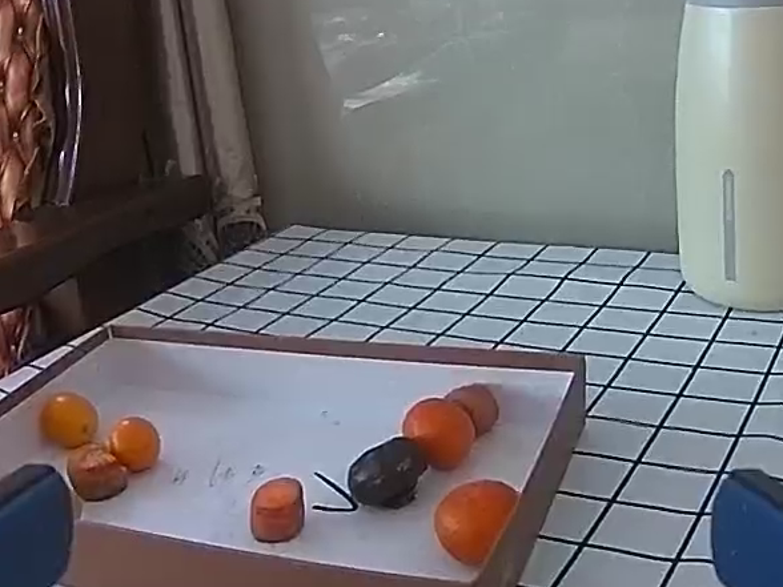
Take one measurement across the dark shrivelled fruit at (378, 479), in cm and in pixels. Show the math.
True size ~ 4.3 cm
Opposite edges: (349, 493), (426, 459)
Size in pixels = sqrt((426 - 349)**2 + (493 - 459)**2) = 84 px
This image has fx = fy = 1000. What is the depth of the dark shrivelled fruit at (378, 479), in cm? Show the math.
Distance = focal length * true size / size in pixels = 1000 * 4.3 / 84 = 51.2 cm
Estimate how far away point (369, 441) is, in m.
0.576
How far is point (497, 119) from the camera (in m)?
0.907
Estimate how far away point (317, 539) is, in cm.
48.7
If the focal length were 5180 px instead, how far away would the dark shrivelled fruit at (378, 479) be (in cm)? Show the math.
Distance = focal length * true size / size in pixels = 5180 * 4.3 / 84 = 265.2 cm
